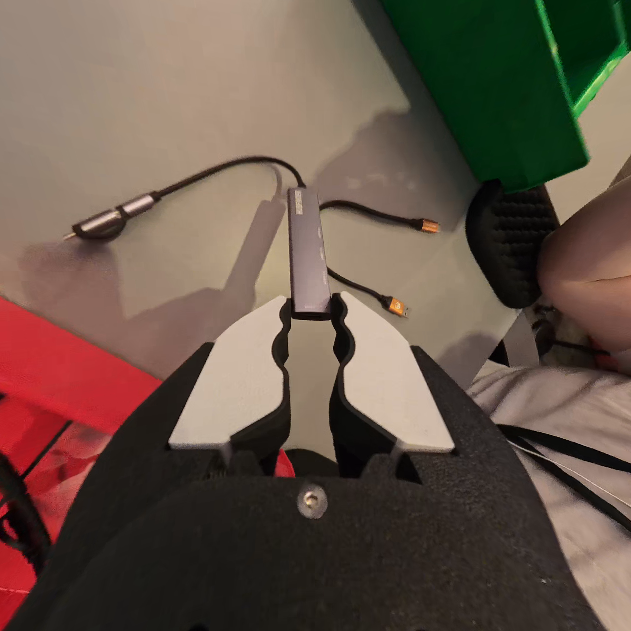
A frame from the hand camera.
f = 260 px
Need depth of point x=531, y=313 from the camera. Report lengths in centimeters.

Approximately 158.6 centimeters

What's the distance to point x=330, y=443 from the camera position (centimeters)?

Approximately 29.5 centimeters

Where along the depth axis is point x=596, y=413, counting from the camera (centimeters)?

Approximately 29.6 centimeters

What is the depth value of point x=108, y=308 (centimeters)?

Approximately 19.2 centimeters

